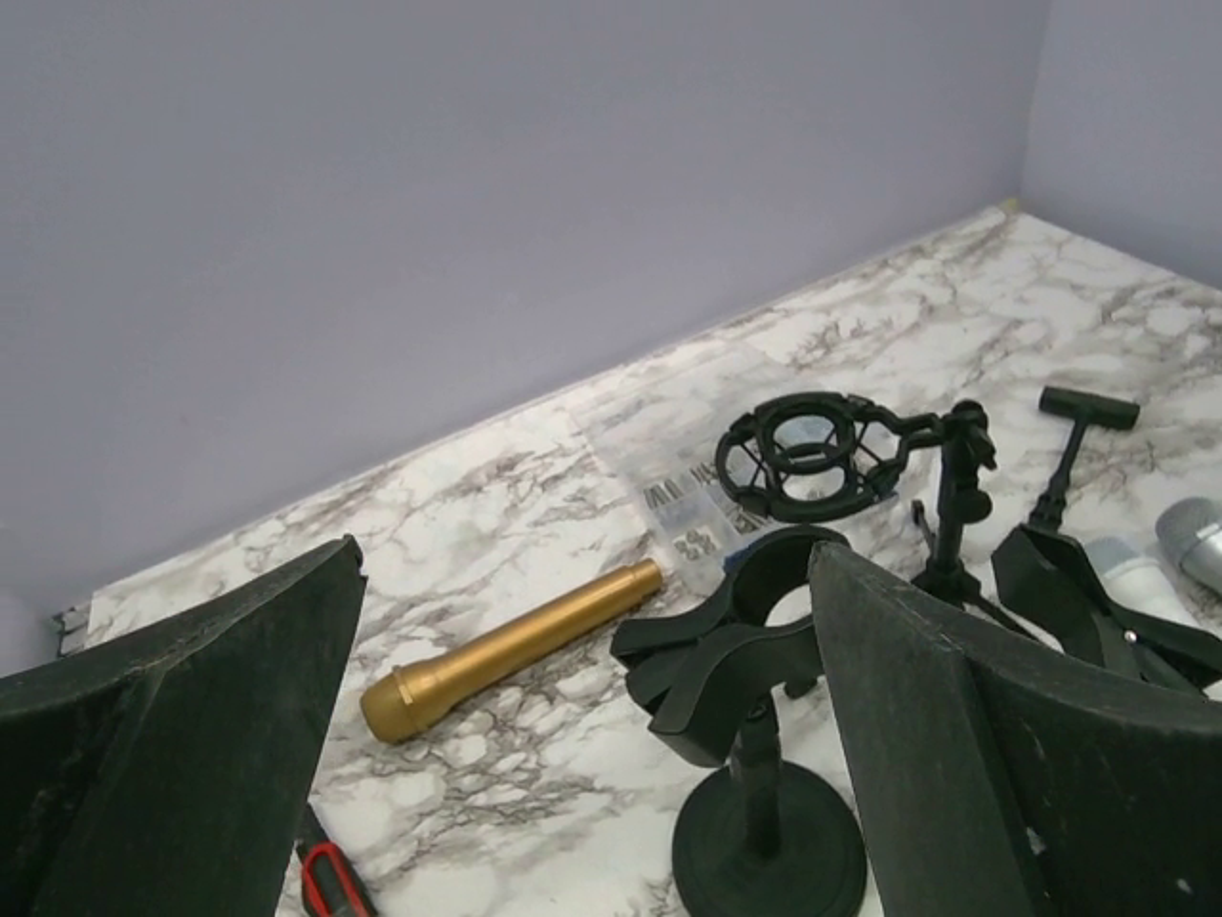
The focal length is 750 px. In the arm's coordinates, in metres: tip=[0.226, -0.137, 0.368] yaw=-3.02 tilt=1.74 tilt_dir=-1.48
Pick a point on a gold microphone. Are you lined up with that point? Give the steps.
Gold microphone: pixel (417, 692)
Where the gripper would land if lowered vertically: below the image
Offset right in the image ≈ -0.185 m
Offset up in the image ≈ 0.187 m
Image right, in the arm's axes = (cos(yaw), sin(yaw)) = (cos(-3.02), sin(-3.02)) = (-0.993, -0.121)
Image up, in the arm's axes = (-sin(yaw), cos(yaw)) = (0.121, -0.993)
Move = offset right × image right + offset up × image up = -0.185 × (-0.993, -0.121) + 0.187 × (0.121, -0.993) = (0.206, -0.163) m
New position = tip + move = (0.226, -0.137) + (0.206, -0.163) = (0.432, -0.300) m
Length of the move = √(0.206² + (-0.163)²) = 0.263 m
Lined up (within 0.02 m)? 0.263 ≥ 0.02, so no
